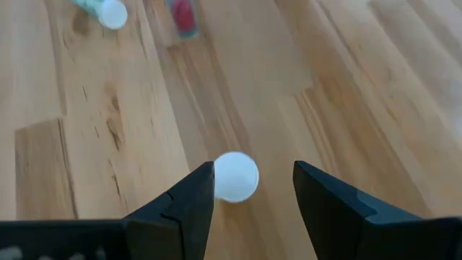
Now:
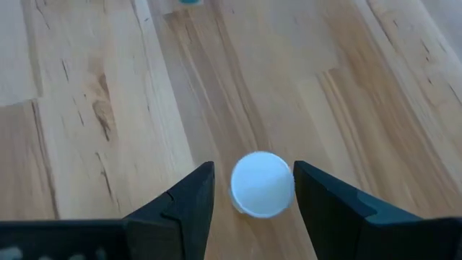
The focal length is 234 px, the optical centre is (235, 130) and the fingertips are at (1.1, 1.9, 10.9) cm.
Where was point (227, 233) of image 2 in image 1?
[216, 228]
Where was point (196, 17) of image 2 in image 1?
[192, 49]
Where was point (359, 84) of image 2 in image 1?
[330, 101]
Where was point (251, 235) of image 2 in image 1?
[236, 229]
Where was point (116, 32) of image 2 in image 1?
[127, 62]
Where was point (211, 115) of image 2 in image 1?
[204, 129]
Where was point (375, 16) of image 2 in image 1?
[343, 43]
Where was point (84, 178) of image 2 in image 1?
[98, 182]
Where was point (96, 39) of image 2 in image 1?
[111, 68]
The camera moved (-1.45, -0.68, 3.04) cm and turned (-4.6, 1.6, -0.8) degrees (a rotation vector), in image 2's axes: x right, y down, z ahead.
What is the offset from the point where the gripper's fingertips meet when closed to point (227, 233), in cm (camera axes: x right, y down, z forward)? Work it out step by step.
Same point in image 1: (216, 228)
Lens distortion: small
With the camera's turn undone = (216, 228) rotated by (4.6, -1.6, 0.8) degrees = (209, 207)
Parallax in y = 207 - 233 = -26 px
Pixels from centre = 207 - 130 = 77 px
Depth = (focal length * move down - pixels from centre * move ahead) / parallax = (234 * (-0.68) - 77 * 3.04) / (-26) = (-159.12 - 234.08) / (-26) = -393.2 / (-26) = 15.1 cm
Right of the camera = (x - centre x) * depth / focal length = (227 - 235) * 15.1 / 234 = -0.5 cm
Down from the camera = (y - centre y) * depth / focal length = (233 - 130) * 15.1 / 234 = 6.6 cm
Offset = (right, down, depth) - fingertips = (-0.5, 6.6, 15.1) - (1.1, 1.9, 10.9) = (-1.6, 4.7, 4.2) cm
Between the fingers? no
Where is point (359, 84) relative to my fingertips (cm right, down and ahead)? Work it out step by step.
Same point in image 1: (330, 101)
Lens distortion: small
With the camera's turn undone = (330, 101) rotated by (4.6, -1.6, 0.8) degrees = (324, 83)
Parallax in x = 324 - 359 = -35 px
Pixels from centre = 324 - 235 = 89 px
Depth = (focal length * move right - pixels from centre * move ahead) / parallax = (234 * (-1.45) - 89 * 3.04) / (-35) = (-339.3 - 270.56) / (-35) = -609.86 / (-35) = 17.4 cm
Right of the camera = (x - centre x) * depth / focal length = (359 - 235) * 17.4 / 234 = 9.2 cm
Down from the camera = (y - centre y) * depth / focal length = (84 - 130) * 17.4 / 234 = -3.4 cm
Offset = (right, down, depth) - fingertips = (9.2, -3.4, 17.4) - (1.1, 1.9, 10.9) = (8.1, -5.3, 6.5) cm
Between the fingers? no
